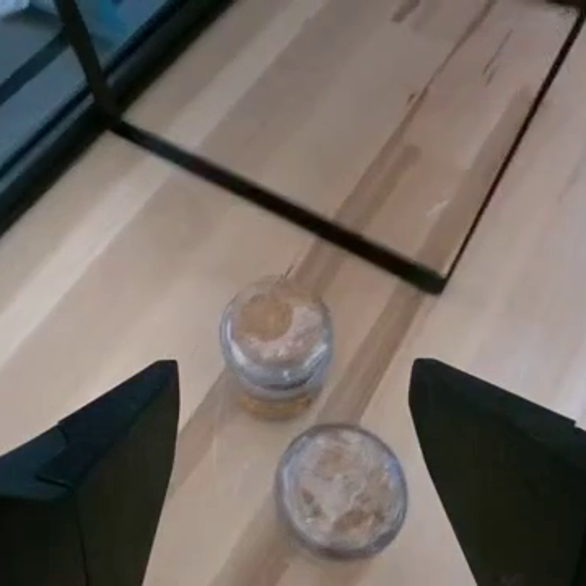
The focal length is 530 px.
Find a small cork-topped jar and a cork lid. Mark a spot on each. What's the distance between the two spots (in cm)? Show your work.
Small cork-topped jar: at (275, 324), depth ≈ 17.2 cm
Cork lid: at (341, 490), depth ≈ 14.9 cm
Offset across the image ≈ 4.9 cm
Depth offset = 17.2 - 14.9 = 2.3 cm
Total distance = sqrt(offset across the image^2 + depth offset^2) = sqrt(4.9^2 + 2.3^2) = 5.4 cm
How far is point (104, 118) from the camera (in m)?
0.300
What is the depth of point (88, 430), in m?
0.073
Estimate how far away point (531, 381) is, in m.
0.216
